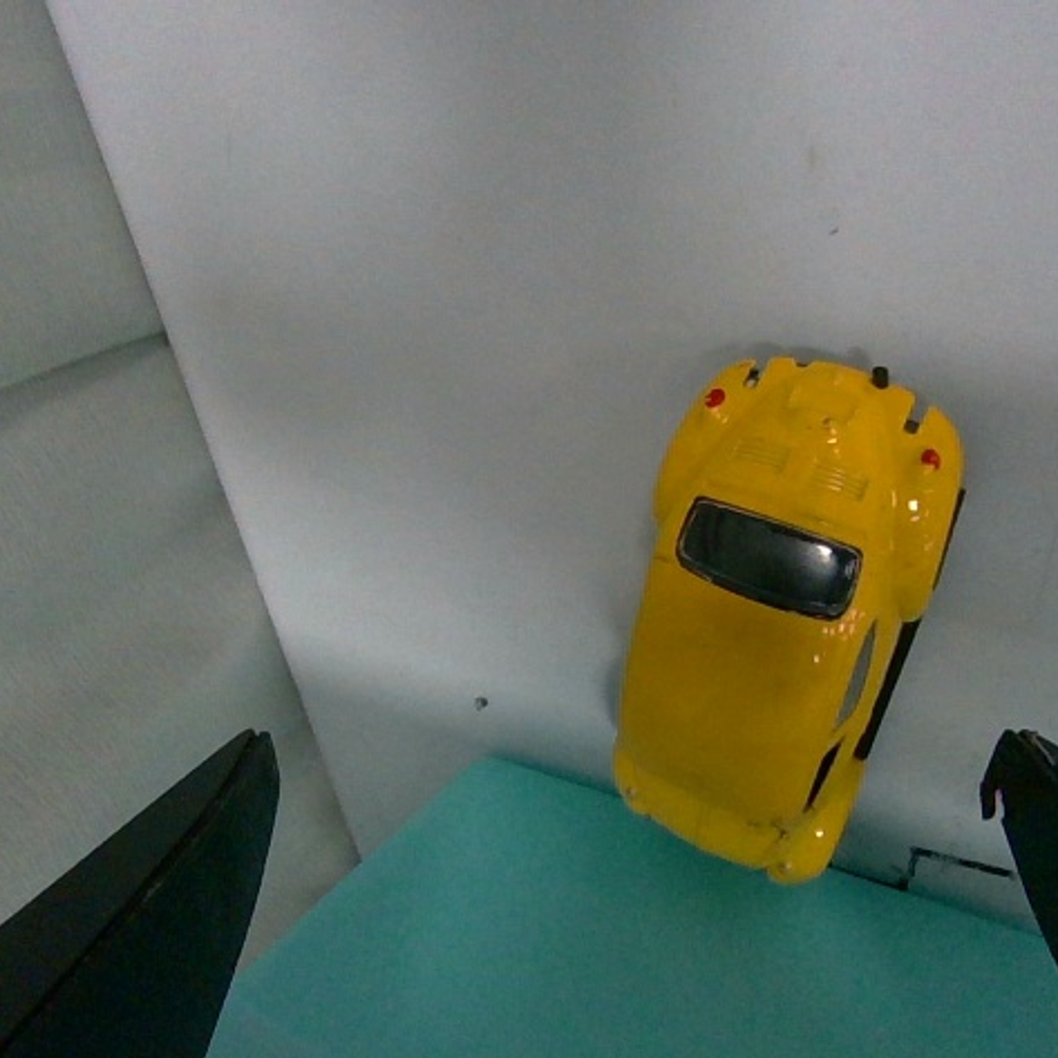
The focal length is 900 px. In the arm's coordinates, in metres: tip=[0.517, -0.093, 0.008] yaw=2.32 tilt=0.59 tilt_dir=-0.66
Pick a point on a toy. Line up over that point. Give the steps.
Toy: at (813, 479)
Spot straight below the gripper: (758, 562)
Gap right in the picture ~ 0.003 m
Gap up in the picture ~ 0.011 m
Picture right, in the arm's axes = (cos(yaw), sin(yaw)) = (cos(2.32), sin(2.32)) = (-0.681, 0.732)
Picture up, in the arm's axes = (-sin(yaw), cos(yaw)) = (-0.732, -0.681)
Move = gap right * picture right + gap up * picture up = 0.003 * (-0.681, 0.732) + 0.011 * (-0.732, -0.681) = (-0.010, -0.005) m
Target = tip + move = (0.517, -0.093) + (-0.010, -0.005) = (0.507, -0.098) m
Length of the move = sqrt((-0.010)**2 + (-0.005)**2) = 0.011 m
Lined up before moving (within 0.02 m)? 0.011 < 0.02, so yes
